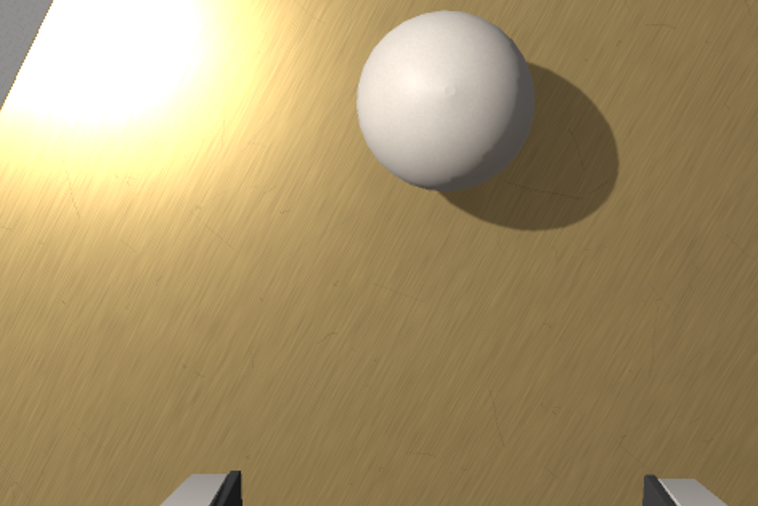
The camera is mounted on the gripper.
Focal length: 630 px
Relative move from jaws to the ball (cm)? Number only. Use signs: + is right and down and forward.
[0, -7, 8]
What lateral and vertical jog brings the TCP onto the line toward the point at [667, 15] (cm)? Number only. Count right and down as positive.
[9, -10]
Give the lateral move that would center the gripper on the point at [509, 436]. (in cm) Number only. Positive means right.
3
